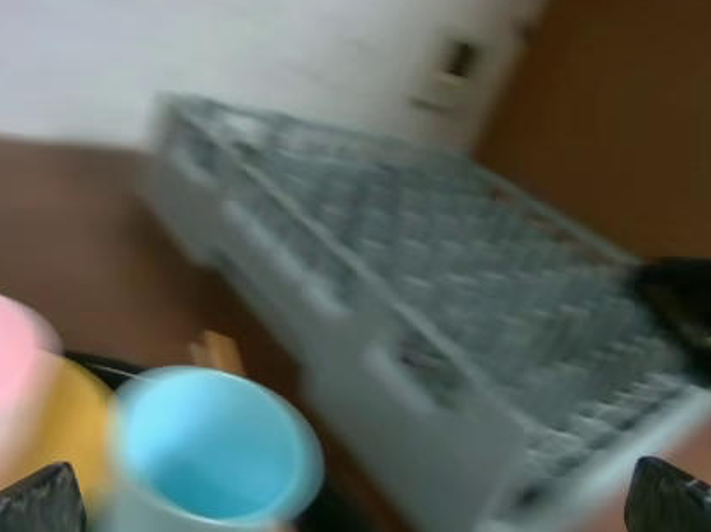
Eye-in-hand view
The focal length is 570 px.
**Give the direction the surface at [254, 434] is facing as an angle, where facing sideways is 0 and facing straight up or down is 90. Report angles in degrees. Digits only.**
12

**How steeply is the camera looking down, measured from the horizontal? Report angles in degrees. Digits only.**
24

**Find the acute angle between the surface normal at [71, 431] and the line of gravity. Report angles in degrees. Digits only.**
19

